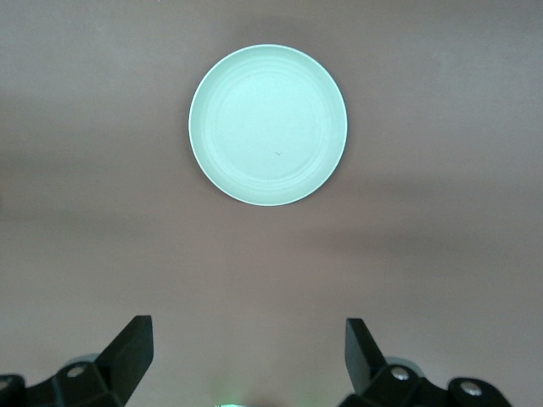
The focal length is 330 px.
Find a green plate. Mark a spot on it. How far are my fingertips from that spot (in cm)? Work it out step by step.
Where the fingertips would meet: at (252, 324), depth: about 16.4 cm
Green plate: at (268, 116), depth: about 48.1 cm
Forward = object depth - fingertip depth = 48.1 - 16.4 = 31.7 cm
Right of the fingertips: about 0.3 cm
Down from the fingertips: about -18.9 cm
Total distance = sqrt(forward^2 + right^2 + down^2) = sqrt(31.7^2 + 0.3^2 + (-18.9)^2) = 36.9 cm
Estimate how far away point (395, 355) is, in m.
0.606
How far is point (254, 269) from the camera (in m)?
0.558
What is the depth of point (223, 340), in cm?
60.1
